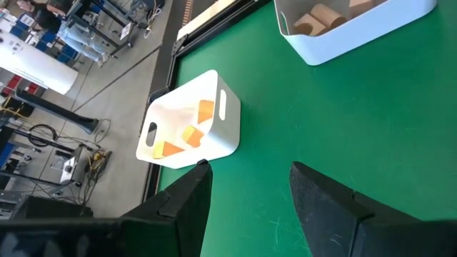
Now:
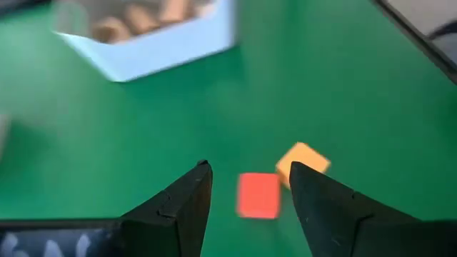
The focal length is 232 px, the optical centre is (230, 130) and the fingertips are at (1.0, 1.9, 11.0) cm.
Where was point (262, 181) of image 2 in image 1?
out of view
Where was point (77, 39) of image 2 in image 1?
[293, 37]
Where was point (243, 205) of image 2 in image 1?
out of view
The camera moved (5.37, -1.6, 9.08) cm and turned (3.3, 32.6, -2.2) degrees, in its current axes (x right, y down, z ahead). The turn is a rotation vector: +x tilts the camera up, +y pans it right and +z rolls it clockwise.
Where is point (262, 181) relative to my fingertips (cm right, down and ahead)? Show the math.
Same point in image 1: out of view, so can't triangulate
Depth ≈ 18.4 cm
Right of the camera = (x − centre x) × depth / focal length = (262 − 230) × 18.4 / 232 = 2.5 cm
Down from the camera = (y − centre y) × depth / focal length = (181 − 130) × 18.4 / 232 = 4.0 cm
From the fingertips = (right, down, depth) − fingertips = (2.5, 4.0, 18.4) − (1.0, 1.9, 11.0) = (1.5, 2.1, 7.4) cm
Between the fingers? no
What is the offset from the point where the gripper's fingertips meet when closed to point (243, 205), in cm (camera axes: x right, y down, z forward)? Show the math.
Same point in image 1: out of view, so can't triangulate
Depth ≈ 18.2 cm
Right of the camera = (x − centre x) × depth / focal length = (243 − 230) × 18.2 / 232 = 1.0 cm
Down from the camera = (y − centre y) × depth / focal length = (205 − 130) × 18.2 / 232 = 5.9 cm
From the fingertips = (right, down, depth) − fingertips = (1.0, 5.9, 18.2) − (1.0, 1.9, 11.0) = (0.0, 4.0, 7.2) cm
Between the fingers? no
